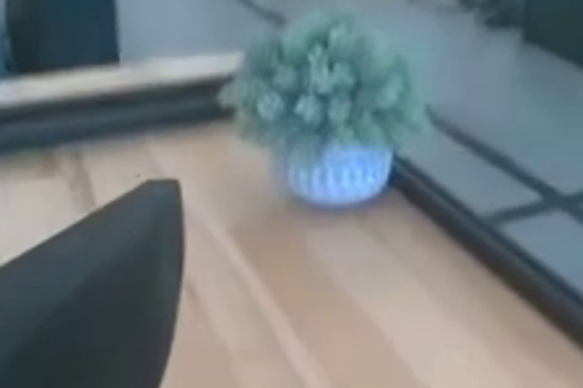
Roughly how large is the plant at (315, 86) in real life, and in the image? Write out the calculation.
Real size ≈ 14.5 cm
Endpoints: (222, 98), (410, 75)
Apparent size = √((410 − 222)² + (98 − 75)²) = 189 px
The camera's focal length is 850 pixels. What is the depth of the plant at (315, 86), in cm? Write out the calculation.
Distance = focal length × real size / apparent size = 850 × 14.5 / 189 = 65.2 cm
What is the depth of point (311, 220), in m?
0.637
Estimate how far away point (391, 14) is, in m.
4.275
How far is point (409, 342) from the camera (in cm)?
50.3
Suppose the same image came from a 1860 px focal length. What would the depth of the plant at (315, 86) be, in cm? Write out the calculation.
Distance = focal length × real size / apparent size = 1860 × 14.5 / 189 = 142.7 cm
